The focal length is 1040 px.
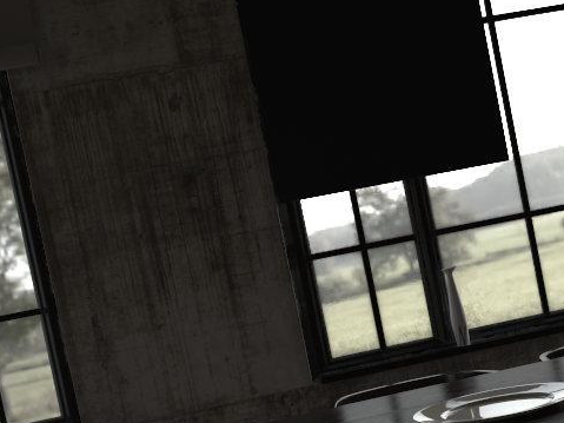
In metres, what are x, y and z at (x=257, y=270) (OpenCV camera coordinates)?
(-0.12, 0.29, 5.19)

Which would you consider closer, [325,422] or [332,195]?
[325,422]

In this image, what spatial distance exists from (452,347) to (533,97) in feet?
4.55

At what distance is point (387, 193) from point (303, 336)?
0.85 meters

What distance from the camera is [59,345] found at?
5147 mm

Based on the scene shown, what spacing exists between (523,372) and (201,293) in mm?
1866

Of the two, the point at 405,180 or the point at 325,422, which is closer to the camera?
the point at 325,422

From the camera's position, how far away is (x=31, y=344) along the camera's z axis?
5.17 m

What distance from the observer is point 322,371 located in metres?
5.25

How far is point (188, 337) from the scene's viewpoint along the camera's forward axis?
514 cm

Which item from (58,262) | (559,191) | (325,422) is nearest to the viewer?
(325,422)

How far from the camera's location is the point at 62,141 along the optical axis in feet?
16.9

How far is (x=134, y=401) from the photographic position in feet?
16.7

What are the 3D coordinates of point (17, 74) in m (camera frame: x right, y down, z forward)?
(-1.26, -0.64, 5.17)

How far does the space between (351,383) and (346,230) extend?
30.8 inches

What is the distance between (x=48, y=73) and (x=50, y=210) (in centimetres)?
65

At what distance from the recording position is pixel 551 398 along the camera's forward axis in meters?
3.12

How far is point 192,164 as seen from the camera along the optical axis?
5.21m

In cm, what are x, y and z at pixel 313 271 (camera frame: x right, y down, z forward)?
(16, 31, 532)

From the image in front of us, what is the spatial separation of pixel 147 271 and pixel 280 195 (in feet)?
2.49

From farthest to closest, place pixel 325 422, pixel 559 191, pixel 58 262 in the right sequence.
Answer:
pixel 559 191, pixel 58 262, pixel 325 422

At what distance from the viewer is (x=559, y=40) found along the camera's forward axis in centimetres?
554
